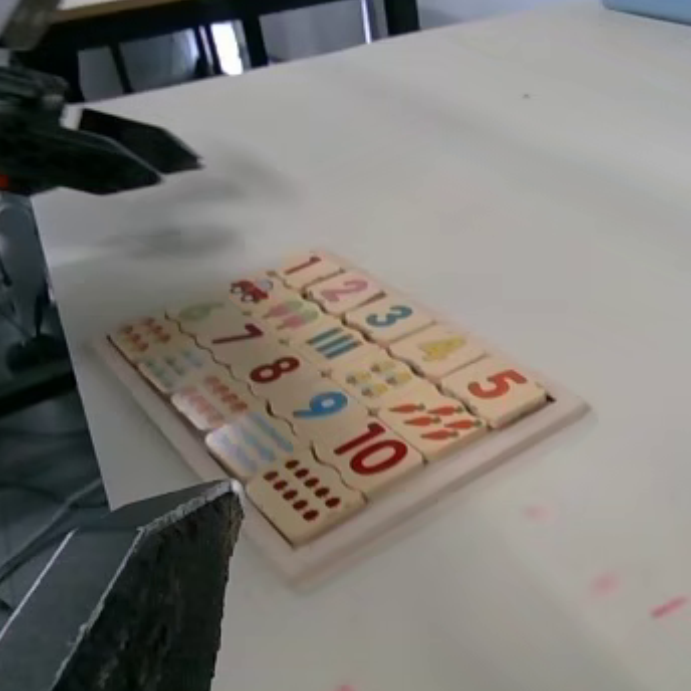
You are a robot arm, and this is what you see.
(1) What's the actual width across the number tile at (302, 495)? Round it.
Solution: 3 cm
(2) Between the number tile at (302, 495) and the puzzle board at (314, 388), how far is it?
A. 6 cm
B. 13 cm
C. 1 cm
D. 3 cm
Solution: A.
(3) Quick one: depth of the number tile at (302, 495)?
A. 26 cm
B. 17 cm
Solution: A.
